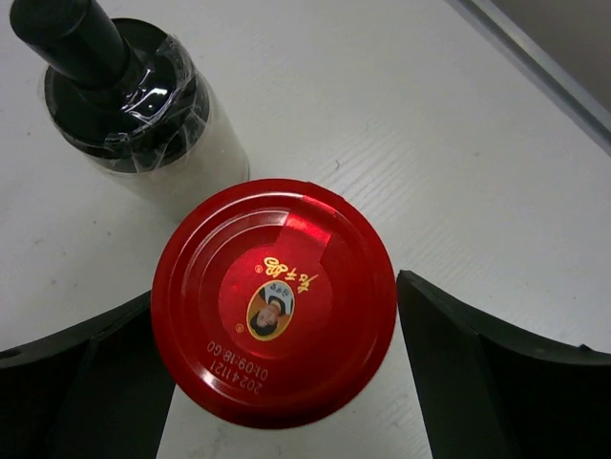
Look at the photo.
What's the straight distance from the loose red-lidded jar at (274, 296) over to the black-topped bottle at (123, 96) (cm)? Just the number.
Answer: 9.1
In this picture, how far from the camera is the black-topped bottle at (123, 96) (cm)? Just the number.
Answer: 13.0
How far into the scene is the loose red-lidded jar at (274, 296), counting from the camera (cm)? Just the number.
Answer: 9.7
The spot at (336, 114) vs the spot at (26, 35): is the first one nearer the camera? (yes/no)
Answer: No
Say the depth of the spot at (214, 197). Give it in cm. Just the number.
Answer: 10.2
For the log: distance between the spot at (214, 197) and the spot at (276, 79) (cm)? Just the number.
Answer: 18.4
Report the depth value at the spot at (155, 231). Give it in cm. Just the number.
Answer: 24.0
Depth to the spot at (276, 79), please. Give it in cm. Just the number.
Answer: 25.9
